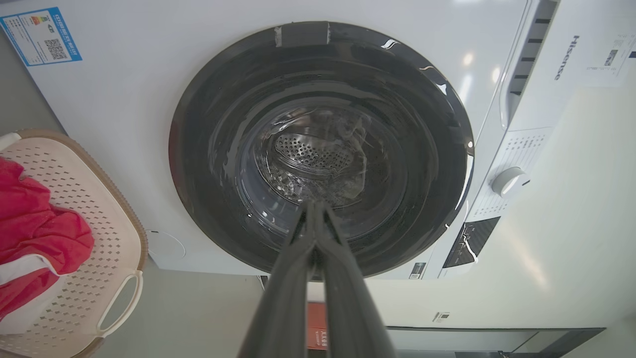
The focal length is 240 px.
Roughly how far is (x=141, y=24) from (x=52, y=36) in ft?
0.495

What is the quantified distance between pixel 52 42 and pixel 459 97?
59.4cm

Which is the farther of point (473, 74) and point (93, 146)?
point (93, 146)

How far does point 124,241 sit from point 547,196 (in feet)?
3.140

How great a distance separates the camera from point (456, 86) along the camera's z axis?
1.137ft

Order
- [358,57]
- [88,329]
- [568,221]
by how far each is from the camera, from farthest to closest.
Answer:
[568,221] → [88,329] → [358,57]

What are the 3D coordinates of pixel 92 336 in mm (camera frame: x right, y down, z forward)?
(-352, 231, 363)

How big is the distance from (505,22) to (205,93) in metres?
0.401

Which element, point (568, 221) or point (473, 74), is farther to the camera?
point (568, 221)

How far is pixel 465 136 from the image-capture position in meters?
0.352

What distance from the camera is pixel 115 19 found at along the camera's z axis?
0.317 m

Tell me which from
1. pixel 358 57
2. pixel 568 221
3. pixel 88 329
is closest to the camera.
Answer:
pixel 358 57

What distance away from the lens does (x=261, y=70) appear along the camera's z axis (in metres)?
0.323

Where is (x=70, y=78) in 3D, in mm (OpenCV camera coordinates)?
(-391, -175, 367)

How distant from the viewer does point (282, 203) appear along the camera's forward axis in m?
0.530

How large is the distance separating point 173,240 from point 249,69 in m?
0.464

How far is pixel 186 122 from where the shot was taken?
36.2cm

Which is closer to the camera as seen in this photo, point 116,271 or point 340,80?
point 340,80

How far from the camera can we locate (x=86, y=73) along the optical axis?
36.1 centimetres

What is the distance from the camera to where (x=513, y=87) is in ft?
1.129

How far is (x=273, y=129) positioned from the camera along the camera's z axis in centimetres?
42.0

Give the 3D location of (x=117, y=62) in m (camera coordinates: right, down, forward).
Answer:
(-0.296, -0.188, 0.349)

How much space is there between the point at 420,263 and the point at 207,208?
48.9cm
